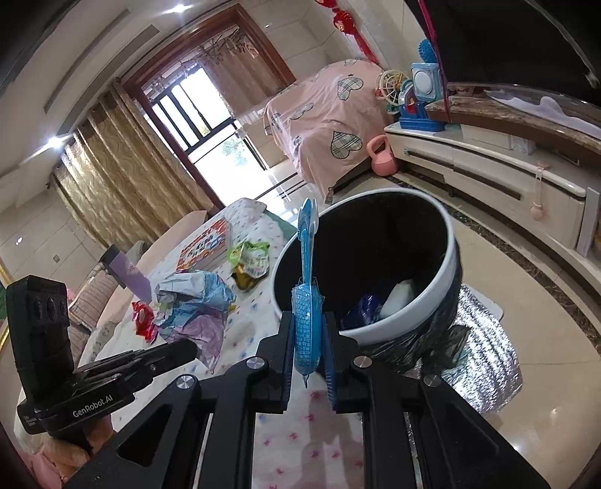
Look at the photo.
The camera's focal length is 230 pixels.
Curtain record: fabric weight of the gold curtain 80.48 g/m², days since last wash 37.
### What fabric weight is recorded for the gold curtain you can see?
The gold curtain's recorded fabric weight is 80.48 g/m².

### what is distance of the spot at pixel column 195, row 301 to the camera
0.147 meters

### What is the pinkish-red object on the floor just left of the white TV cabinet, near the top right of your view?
A kettlebell

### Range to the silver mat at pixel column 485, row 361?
0.287 meters

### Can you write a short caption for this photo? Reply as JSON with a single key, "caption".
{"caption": "Tidying up a living room, with a lined bin beside a cluttered table"}

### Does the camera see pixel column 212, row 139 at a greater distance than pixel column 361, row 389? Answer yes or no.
yes

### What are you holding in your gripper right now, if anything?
A narrow blue plastic packet

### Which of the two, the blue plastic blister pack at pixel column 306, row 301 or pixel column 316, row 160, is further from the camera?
pixel column 316, row 160

